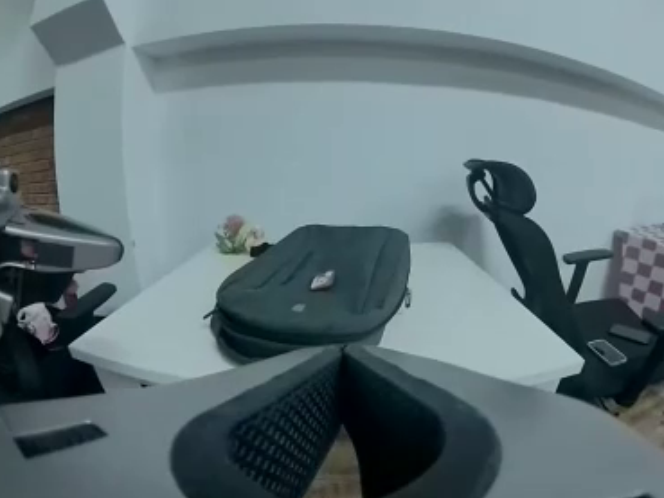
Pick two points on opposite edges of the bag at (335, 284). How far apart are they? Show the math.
Actual size ≈ 31.9 cm
Endpoints: (217, 302), (407, 274)
Size in pixels = √((407 - 217)² + (302 - 274)²) = 192 px
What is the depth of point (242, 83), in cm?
92.4
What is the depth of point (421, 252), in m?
0.805
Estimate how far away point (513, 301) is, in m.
0.494
